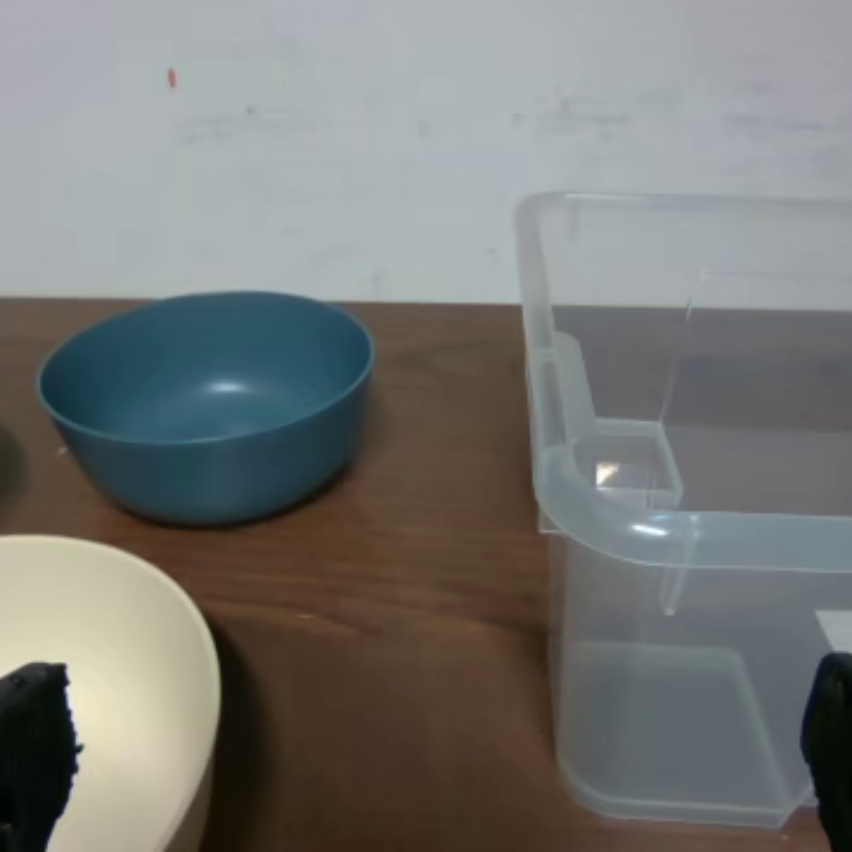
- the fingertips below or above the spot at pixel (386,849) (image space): above
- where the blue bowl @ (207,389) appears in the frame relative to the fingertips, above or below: above
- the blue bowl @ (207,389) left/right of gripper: left
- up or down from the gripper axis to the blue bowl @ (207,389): down
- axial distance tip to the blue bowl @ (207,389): 364 millimetres
